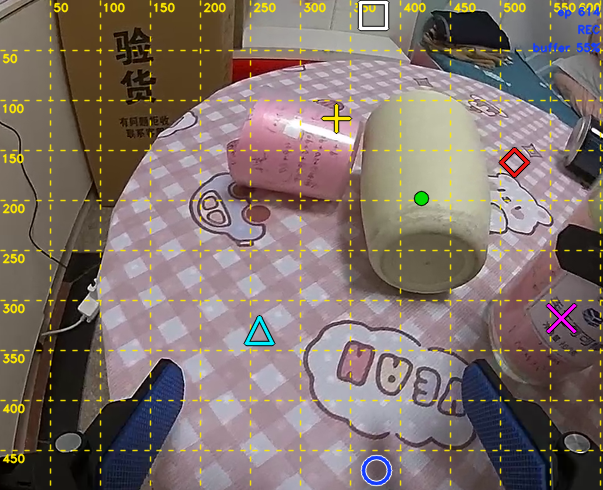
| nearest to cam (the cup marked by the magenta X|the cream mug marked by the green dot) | cup |
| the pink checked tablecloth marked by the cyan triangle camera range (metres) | 0.187 |
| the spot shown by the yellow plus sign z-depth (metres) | 0.225 |
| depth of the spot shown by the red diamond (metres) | 0.322 |
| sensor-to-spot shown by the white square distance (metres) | 1.444 |
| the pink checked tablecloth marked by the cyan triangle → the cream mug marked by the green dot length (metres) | 0.100 |
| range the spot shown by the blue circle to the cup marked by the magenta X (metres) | 0.103 |
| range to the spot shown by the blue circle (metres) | 0.143 |
